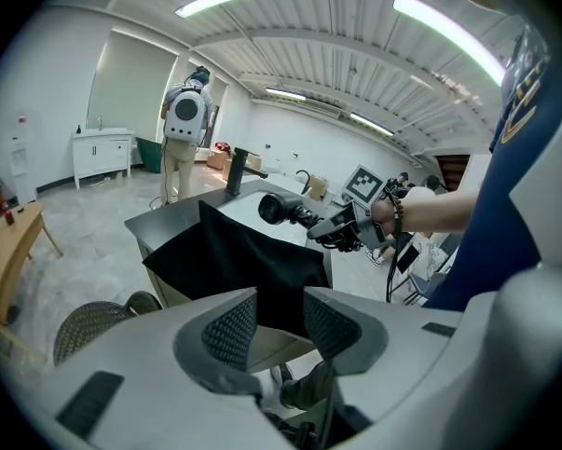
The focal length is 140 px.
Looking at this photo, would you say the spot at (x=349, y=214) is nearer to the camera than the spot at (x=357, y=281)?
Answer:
yep
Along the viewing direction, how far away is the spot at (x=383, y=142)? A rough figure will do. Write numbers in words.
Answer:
eleven feet
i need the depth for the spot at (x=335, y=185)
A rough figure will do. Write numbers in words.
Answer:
fifteen feet
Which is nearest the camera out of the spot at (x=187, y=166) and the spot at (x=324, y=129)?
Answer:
the spot at (x=187, y=166)
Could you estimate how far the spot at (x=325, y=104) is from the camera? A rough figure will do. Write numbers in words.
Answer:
ten feet
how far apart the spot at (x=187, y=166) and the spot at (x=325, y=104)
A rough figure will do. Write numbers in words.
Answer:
fourteen feet
